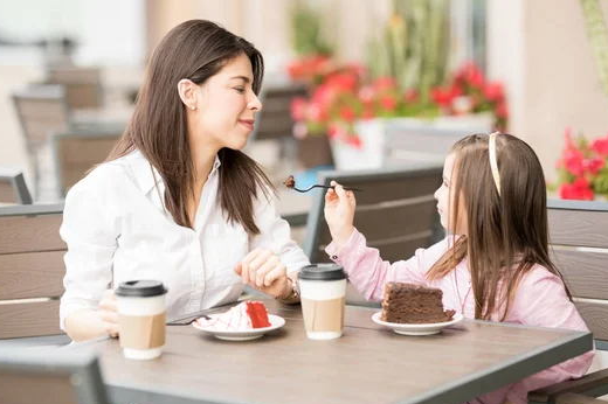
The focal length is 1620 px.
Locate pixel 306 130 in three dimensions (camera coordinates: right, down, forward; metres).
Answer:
(0.02, -0.42, 9.50)

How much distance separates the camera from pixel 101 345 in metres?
2.76

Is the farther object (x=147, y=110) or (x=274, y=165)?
(x=274, y=165)

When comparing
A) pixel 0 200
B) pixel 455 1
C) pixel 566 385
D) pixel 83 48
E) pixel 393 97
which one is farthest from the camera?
pixel 83 48

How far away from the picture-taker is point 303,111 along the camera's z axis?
937 cm

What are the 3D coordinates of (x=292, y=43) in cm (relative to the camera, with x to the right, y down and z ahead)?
(-11, -154, 1578)

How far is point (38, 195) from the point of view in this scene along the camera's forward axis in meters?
8.15

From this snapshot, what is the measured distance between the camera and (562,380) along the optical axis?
9.81 ft

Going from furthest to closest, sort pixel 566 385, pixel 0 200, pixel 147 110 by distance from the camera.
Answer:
pixel 0 200 → pixel 147 110 → pixel 566 385

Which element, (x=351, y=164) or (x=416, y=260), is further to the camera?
(x=351, y=164)

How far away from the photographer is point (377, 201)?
14.2ft

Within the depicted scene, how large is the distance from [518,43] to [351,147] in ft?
4.36

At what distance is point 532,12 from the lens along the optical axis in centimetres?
793

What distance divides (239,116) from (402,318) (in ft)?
2.49

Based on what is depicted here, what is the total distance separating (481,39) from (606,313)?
761 centimetres

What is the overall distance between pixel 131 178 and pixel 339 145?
5967mm

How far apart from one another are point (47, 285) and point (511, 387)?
1.20 meters

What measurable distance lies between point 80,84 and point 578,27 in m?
4.83

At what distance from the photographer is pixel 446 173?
3.22 metres

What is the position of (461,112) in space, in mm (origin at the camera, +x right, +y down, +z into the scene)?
(881, -501, 9088)

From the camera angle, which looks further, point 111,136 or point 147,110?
point 111,136

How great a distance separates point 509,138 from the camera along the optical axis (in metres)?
3.18

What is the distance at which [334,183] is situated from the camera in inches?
130
